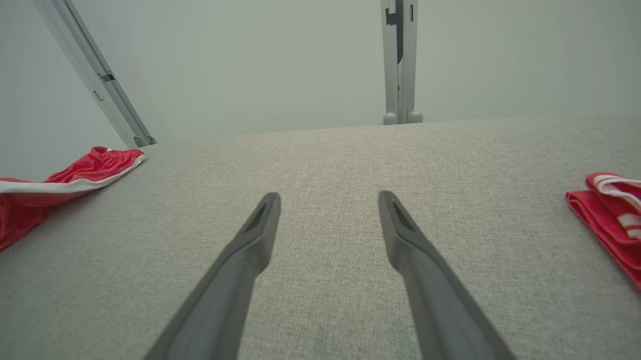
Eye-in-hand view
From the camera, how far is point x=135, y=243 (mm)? 260 mm.
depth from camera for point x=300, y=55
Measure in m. 0.70 m.
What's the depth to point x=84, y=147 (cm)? 78 cm.
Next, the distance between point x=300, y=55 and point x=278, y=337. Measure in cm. 71 cm.
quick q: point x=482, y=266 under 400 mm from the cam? Yes.
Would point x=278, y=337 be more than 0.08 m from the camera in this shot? Yes.
